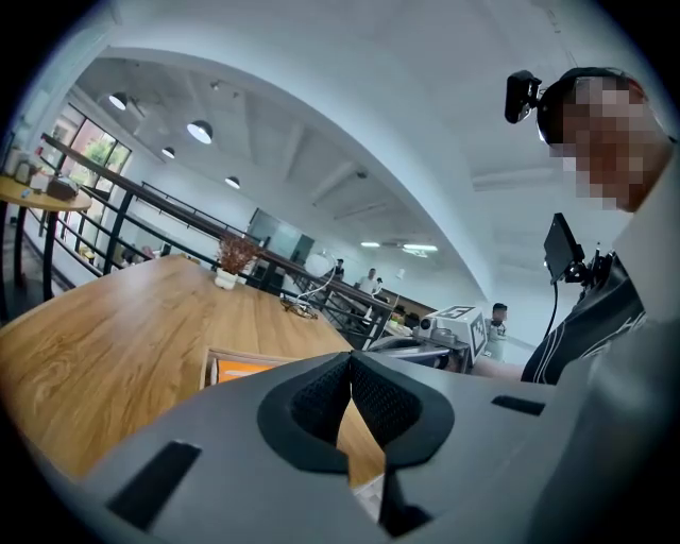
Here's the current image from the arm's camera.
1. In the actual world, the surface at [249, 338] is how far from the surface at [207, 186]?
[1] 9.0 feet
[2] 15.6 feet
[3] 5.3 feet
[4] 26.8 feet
4
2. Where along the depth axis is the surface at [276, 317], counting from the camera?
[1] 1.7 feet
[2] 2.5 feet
2
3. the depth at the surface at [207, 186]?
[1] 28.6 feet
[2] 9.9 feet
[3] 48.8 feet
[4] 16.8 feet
4
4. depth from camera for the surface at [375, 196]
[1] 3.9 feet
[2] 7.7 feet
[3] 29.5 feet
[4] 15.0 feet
4
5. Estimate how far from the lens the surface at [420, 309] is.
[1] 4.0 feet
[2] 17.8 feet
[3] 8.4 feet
2
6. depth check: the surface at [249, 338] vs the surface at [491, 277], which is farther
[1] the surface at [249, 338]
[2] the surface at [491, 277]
2
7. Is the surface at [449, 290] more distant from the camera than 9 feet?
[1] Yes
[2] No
1
